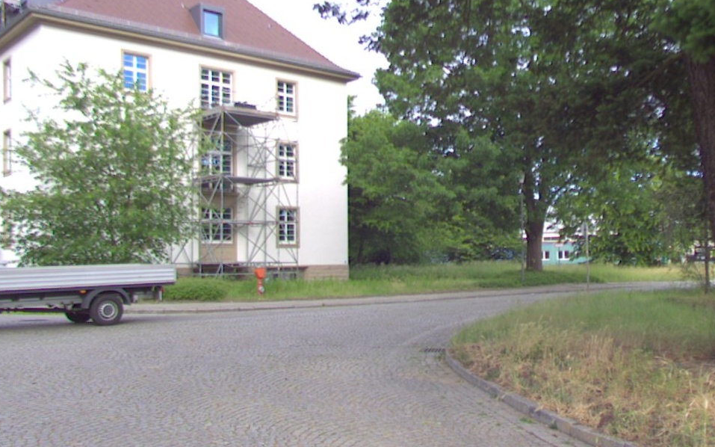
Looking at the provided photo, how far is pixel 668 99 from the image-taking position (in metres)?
7.95

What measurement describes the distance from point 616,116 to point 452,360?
459cm

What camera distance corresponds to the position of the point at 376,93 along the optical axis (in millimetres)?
41127

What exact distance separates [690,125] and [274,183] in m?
30.5

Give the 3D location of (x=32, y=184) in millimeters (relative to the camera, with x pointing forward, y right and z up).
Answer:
(35078, -14425, 1691)

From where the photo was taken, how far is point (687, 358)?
728 centimetres

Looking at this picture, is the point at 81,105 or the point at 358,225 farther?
the point at 358,225

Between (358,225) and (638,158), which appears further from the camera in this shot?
(358,225)

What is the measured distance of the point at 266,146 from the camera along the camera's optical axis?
4130cm

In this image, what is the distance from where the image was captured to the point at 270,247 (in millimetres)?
41116

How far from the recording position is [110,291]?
57.8 feet

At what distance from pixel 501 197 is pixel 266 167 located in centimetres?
1311

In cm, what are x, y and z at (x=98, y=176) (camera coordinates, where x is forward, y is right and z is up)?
(3264, -1078, 188)

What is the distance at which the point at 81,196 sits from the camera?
96.2 ft

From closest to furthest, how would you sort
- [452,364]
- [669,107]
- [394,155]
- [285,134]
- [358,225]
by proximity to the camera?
[669,107] → [452,364] → [394,155] → [285,134] → [358,225]

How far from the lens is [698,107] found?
785 cm

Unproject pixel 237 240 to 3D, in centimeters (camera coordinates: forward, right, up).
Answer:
(3992, -618, -88)

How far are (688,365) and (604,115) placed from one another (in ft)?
9.61

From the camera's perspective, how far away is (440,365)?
1119cm

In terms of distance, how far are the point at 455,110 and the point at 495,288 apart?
8.54 metres

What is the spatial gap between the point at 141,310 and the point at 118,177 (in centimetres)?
1405

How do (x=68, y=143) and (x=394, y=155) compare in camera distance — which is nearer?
(x=394, y=155)

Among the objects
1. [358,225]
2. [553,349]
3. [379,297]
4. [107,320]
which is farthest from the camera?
[358,225]
